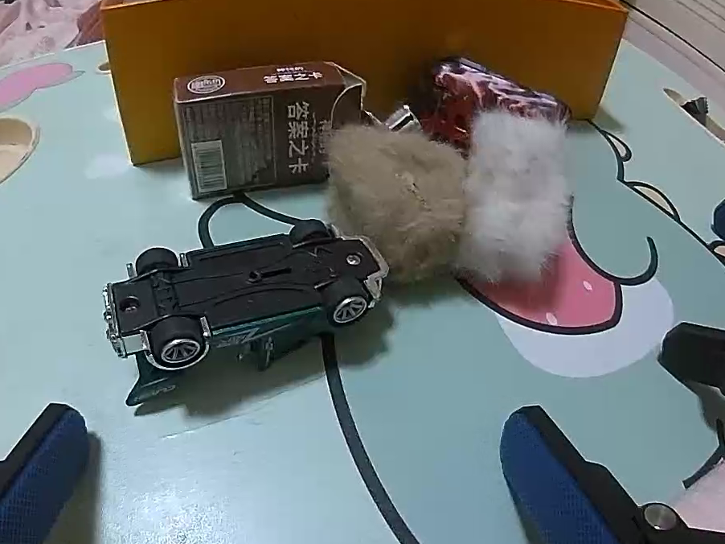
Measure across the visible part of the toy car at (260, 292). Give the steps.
Real size ≈ 7.1 cm
Endpoints: (107, 337), (382, 258)
Size in the image = √((382 − 107)² + (337 − 258)²) = 286 px
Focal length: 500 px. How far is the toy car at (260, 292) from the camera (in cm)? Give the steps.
Distance = focal length × real size / size in the image = 500 × 7.1 / 286 = 12.4 cm
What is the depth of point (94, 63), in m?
0.269
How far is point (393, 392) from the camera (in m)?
0.127
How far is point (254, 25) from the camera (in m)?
0.163
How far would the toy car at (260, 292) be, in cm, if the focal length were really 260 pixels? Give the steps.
Distance = focal length × real size / size in the image = 260 × 7.1 / 286 = 6.5 cm
